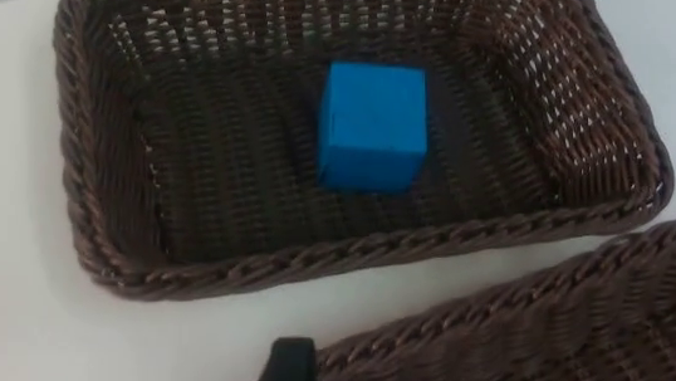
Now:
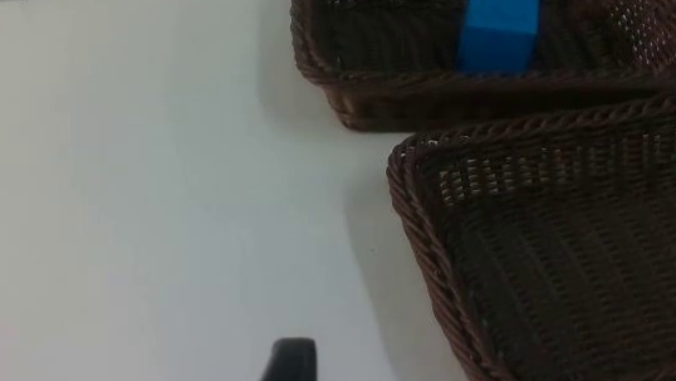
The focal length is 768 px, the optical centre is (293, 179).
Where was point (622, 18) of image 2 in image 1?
[530, 65]
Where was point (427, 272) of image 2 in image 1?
out of view
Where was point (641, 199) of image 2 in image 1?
[572, 376]
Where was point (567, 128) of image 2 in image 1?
[481, 326]
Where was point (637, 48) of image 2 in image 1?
[552, 119]
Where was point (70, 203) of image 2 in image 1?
out of view
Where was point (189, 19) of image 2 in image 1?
out of view
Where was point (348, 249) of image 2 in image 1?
out of view
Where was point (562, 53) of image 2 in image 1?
[455, 124]
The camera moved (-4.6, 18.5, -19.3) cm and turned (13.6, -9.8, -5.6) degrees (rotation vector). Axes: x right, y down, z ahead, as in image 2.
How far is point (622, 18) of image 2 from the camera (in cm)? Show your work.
Same point in image 1: (530, 65)
Lens distortion: small
Without the rotation = (530, 65) rotated by (-13.6, 9.8, 5.6) degrees = (684, 279)
Disparity in y = 279 - 18 = 261 px
Pixels from centre = 279 - 179 = 100 px
Depth = (focal length * move down - pixels from centre * move ahead) / disparity = (768 * 18.5 - 100 * (-19.3)) / 261 = (14208 - (-1930)) / 261 = 16138 / 261 = 61.8 cm
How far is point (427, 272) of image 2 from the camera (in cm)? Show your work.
Same point in image 1: out of view, so can't triangulate
Depth ≈ 41.9 cm
